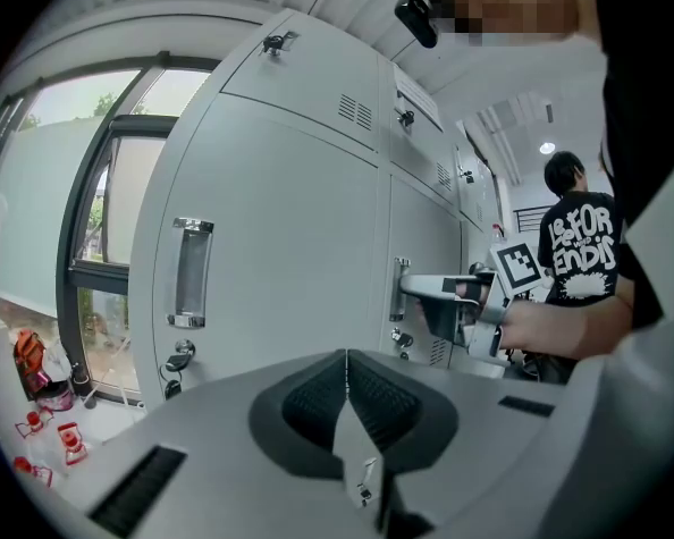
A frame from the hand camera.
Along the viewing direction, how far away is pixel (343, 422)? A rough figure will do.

22 cm.

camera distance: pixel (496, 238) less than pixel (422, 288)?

No.

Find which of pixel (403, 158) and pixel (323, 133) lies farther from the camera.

Pixel (403, 158).

